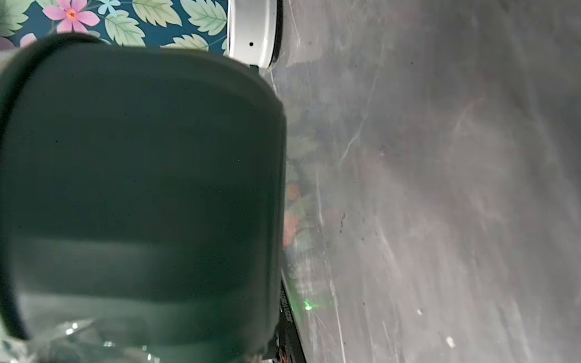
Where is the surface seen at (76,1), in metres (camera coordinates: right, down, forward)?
(-0.303, -0.235, 0.503)

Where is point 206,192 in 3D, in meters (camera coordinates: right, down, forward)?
(-0.017, 0.002, 0.074)

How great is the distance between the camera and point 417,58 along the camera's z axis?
17.2 centimetres

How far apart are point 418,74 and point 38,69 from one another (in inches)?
5.78

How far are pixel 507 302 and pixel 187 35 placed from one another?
55.1cm

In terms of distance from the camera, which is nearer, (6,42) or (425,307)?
(425,307)

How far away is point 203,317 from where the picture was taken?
0.075 m

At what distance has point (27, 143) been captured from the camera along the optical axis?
7.0 centimetres

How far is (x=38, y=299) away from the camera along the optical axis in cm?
6.9

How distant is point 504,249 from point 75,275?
128 mm

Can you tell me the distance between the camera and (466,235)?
14.7cm

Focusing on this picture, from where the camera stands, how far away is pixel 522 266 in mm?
125

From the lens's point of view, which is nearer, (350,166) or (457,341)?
(457,341)

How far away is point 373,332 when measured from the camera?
0.225 m

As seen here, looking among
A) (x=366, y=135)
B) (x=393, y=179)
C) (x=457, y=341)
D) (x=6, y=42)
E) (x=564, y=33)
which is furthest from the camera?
(x=6, y=42)

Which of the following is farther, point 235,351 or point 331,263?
point 331,263

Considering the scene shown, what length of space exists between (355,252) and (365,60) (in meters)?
0.107

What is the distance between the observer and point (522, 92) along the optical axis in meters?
0.123

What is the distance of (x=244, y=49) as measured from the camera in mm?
403

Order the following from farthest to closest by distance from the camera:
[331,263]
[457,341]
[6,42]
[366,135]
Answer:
[6,42]
[331,263]
[366,135]
[457,341]

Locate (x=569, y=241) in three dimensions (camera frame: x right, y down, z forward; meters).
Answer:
(0.074, 0.016, 0.110)

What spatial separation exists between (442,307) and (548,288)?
52 millimetres

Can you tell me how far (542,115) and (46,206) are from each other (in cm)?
13.1
